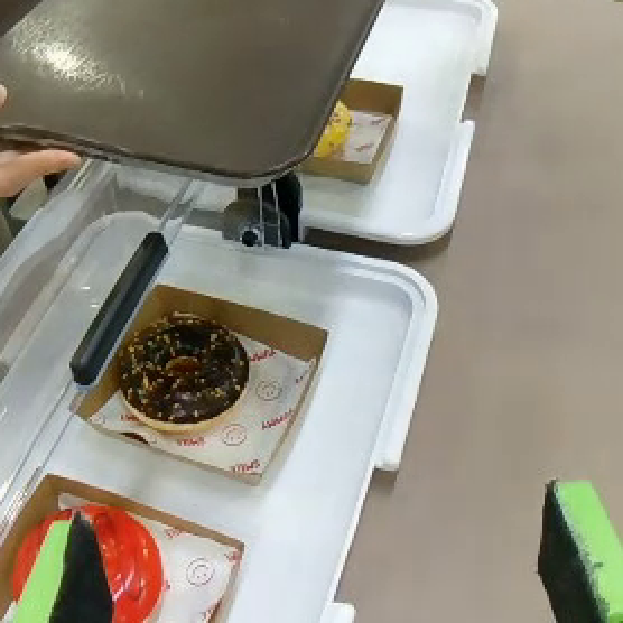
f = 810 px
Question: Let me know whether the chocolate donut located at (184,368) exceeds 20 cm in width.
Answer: no

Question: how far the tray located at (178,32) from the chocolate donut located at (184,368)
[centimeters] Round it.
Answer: approx. 24 cm

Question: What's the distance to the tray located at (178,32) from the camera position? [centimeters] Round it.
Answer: approx. 56 cm

